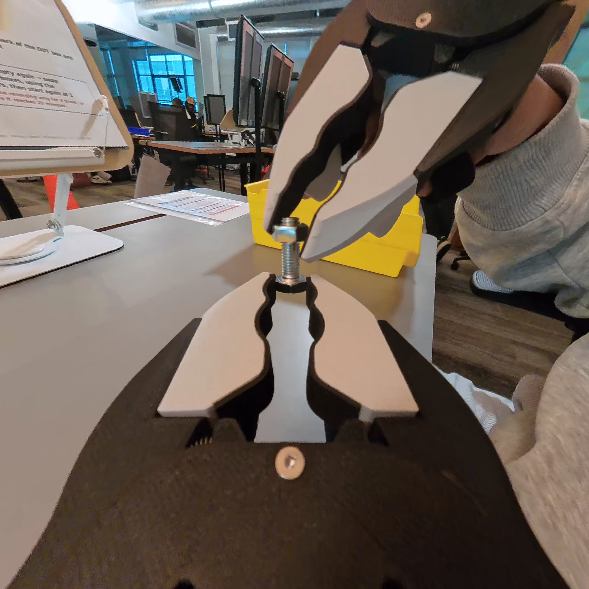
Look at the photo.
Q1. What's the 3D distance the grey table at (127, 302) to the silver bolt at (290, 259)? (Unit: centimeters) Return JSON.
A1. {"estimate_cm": 26.0}

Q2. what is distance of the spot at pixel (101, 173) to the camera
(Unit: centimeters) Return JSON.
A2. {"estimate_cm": 367.6}

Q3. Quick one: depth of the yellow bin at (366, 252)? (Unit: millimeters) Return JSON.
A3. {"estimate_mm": 389}

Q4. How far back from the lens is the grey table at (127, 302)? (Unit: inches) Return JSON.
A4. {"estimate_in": 11.5}

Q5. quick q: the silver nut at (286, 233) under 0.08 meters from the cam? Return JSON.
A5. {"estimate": false}

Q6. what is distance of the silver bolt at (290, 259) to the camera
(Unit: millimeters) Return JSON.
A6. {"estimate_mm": 123}

